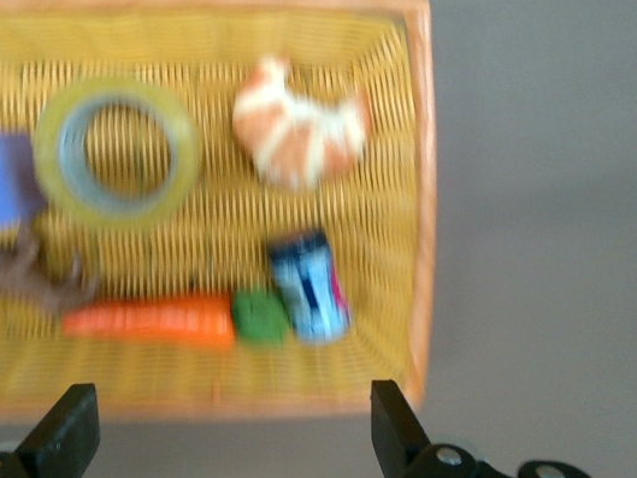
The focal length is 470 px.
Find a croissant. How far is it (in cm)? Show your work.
Location: (300, 141)
Opposite edges: (235, 103), (360, 157)
Apparent size = sqrt((360 - 235)^2 + (157 - 103)^2) = 136 px
True size: about 9.7 cm
Depth = focal length * true size / apparent size = 470 * 9.7 / 136 = 33.5 cm
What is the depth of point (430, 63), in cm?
30.1
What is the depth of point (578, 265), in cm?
39.4
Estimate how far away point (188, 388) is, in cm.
35.3
